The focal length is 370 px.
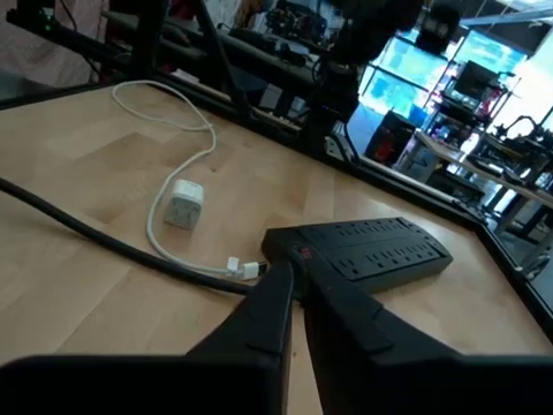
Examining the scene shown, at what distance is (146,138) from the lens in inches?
19.56

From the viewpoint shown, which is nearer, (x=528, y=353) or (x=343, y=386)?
(x=343, y=386)

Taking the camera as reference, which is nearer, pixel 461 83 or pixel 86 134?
pixel 86 134

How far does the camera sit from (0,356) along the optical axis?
195 millimetres

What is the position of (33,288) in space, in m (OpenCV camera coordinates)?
(-0.160, 0.054, 0.238)

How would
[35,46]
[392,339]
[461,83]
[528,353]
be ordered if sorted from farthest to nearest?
[461,83], [35,46], [528,353], [392,339]

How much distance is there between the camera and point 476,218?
2.429 ft

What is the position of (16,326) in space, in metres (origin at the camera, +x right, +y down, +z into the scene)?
(-0.154, 0.071, 0.212)

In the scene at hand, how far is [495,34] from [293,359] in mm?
6214

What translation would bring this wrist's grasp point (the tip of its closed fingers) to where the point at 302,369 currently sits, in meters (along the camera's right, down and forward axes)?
(0.013, 0.100, 0.164)

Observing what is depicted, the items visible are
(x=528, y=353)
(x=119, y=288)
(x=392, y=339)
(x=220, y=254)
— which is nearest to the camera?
(x=392, y=339)

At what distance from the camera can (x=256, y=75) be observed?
1028mm

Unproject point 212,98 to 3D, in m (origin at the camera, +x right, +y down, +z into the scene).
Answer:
(-0.127, -0.214, 0.731)

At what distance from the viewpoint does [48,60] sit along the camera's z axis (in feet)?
7.48

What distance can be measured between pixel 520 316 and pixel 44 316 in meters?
0.55

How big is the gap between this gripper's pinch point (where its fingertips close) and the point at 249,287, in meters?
0.21

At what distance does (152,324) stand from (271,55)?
938mm

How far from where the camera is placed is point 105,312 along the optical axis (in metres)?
0.24

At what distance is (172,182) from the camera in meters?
0.43

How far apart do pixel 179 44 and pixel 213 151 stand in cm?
68.9

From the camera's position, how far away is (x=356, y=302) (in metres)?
0.08

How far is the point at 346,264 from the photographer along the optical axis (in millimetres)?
370

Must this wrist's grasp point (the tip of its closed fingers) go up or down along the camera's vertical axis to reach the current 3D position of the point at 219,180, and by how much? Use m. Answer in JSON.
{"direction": "up", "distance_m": 0.054}

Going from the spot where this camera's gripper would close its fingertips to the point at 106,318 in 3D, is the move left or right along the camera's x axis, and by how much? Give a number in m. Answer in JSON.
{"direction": "left", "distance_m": 0.118}

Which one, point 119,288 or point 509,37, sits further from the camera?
point 509,37

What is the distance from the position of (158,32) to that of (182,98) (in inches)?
4.89

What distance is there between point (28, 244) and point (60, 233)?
0.03 metres
